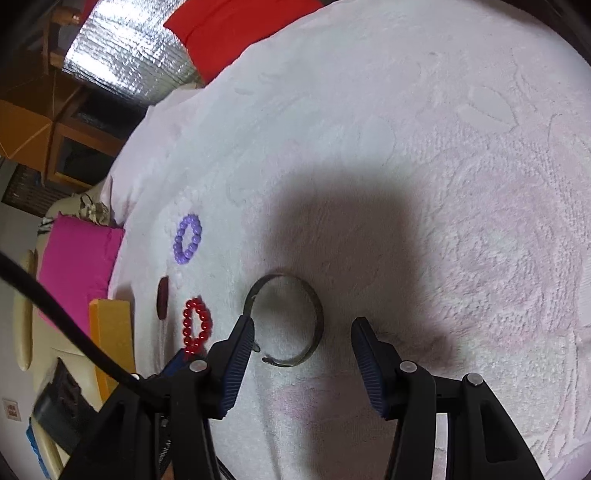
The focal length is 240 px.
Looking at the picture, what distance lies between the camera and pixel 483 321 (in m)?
0.085

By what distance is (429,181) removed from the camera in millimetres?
122

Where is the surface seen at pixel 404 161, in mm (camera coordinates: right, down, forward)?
(69, -52, 135)

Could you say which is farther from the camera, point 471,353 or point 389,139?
point 389,139

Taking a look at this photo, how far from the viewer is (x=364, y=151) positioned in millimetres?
153

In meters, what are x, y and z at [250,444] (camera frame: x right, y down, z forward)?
(-0.037, 0.160, 0.133)

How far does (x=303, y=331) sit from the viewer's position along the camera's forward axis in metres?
0.139

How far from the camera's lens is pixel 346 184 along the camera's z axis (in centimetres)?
15.3

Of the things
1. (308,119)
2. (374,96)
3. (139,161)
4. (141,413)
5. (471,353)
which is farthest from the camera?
(139,161)

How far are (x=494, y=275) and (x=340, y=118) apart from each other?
6.18 inches

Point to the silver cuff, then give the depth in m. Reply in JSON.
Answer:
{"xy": [285, 319], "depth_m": 0.149}

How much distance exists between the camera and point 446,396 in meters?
0.057

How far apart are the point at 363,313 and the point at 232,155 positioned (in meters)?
0.209

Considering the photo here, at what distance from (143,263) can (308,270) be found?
32.7 cm

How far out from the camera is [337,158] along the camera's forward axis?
16.3 cm

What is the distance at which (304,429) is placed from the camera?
117mm

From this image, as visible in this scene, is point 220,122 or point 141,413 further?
point 220,122
